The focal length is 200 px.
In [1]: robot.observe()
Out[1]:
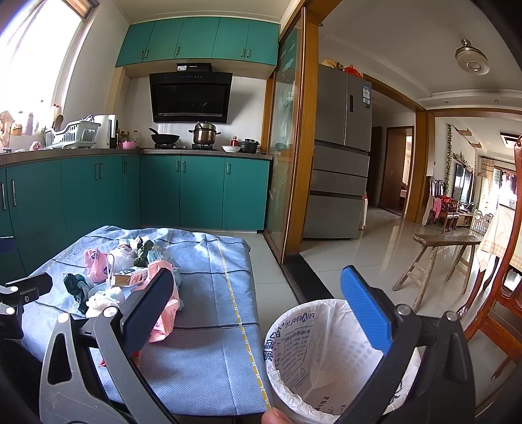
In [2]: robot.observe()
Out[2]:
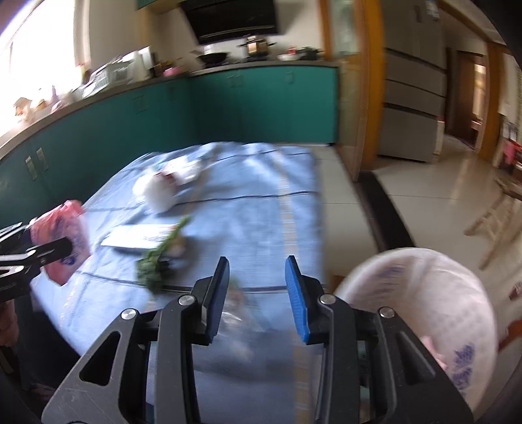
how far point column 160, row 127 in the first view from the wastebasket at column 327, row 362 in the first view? 2.52 m.
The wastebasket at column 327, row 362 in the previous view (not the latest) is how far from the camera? 0.37 m.
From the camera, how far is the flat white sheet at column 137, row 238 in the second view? 0.24 m.
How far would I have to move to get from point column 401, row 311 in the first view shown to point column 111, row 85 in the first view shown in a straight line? 2.57 m.
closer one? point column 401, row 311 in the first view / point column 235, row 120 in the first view Point column 401, row 311 in the first view.
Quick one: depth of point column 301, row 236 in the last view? 0.26 m.
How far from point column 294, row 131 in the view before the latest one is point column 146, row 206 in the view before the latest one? 1.52 m.
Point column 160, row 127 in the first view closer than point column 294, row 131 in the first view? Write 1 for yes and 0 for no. 0
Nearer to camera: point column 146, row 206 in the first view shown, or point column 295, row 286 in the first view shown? Point column 295, row 286 in the first view shown.
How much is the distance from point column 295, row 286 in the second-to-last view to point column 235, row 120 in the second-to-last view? 1.93 m.
